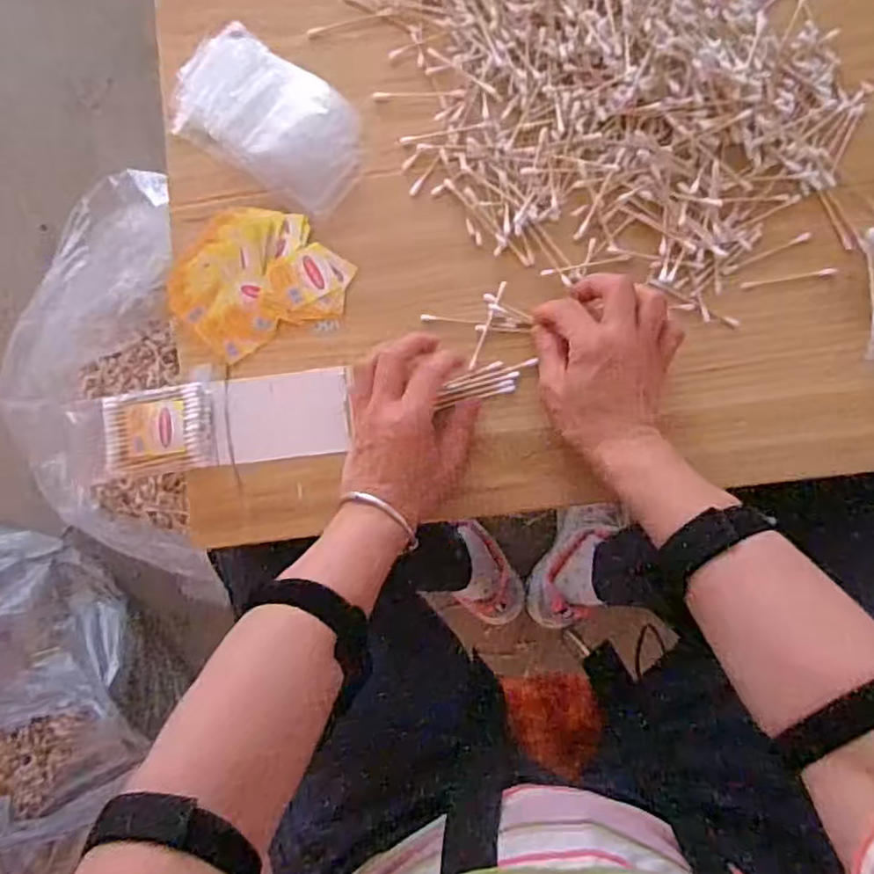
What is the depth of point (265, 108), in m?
0.484
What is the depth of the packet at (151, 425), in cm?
46.0
